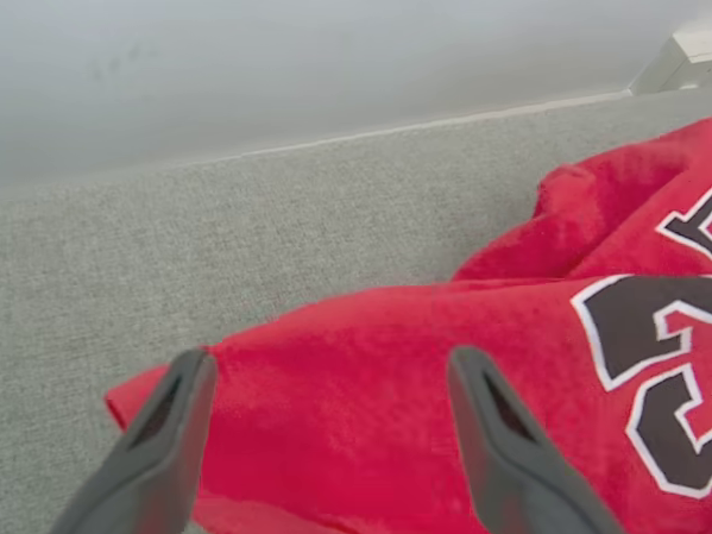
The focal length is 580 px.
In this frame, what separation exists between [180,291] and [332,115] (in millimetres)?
392

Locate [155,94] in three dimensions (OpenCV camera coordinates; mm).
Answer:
(-155, -133, 452)

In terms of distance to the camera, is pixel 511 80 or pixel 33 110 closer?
pixel 33 110

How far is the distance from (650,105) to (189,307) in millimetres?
253

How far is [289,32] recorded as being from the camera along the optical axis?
0.459 m

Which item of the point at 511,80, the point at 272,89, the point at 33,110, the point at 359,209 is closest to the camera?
the point at 359,209

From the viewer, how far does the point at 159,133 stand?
1.599 feet

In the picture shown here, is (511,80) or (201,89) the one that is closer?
(201,89)

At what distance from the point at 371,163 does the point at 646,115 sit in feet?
0.496

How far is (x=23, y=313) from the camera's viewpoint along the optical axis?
183 millimetres

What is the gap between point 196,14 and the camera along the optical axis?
412mm

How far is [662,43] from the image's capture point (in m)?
0.681

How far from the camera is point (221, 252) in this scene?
210mm

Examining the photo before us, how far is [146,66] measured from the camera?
1.408 ft

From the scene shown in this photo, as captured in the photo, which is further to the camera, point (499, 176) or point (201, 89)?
point (201, 89)

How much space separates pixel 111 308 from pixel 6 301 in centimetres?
3.5

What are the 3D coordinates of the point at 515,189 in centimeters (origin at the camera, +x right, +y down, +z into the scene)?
(6.7, -3.2, 25.2)

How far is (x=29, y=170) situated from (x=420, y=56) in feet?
1.142

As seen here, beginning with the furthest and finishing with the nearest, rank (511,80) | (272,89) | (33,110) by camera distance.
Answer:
(511,80), (272,89), (33,110)

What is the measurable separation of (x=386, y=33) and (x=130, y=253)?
0.369 meters

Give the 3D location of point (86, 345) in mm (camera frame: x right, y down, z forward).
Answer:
(-87, 25, 181)

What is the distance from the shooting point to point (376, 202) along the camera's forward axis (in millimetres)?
235

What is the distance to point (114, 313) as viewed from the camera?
0.189 meters
